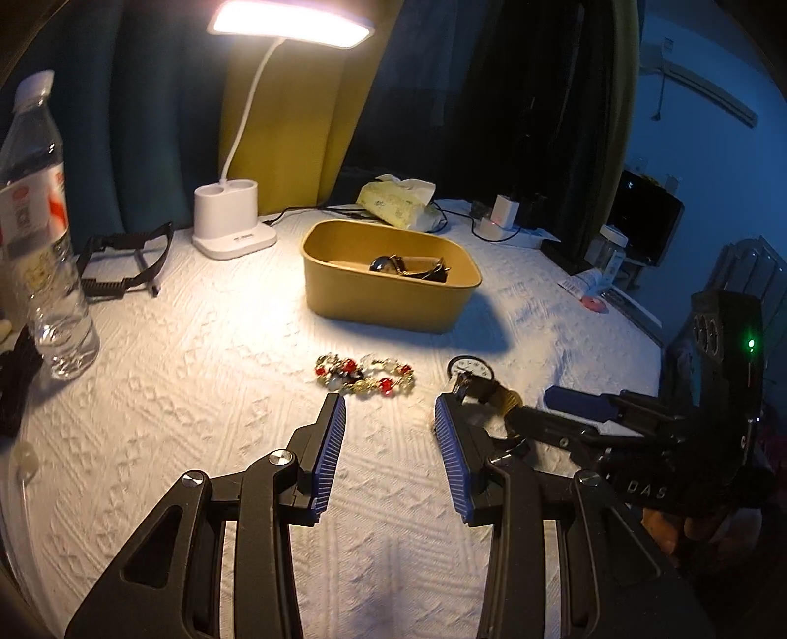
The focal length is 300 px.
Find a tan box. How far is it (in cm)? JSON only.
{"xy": [340, 249], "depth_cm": 33.2}
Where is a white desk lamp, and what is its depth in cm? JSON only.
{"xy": [227, 229], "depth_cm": 33.4}
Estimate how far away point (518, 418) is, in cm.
16.2
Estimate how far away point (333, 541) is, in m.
0.12
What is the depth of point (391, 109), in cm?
54.2
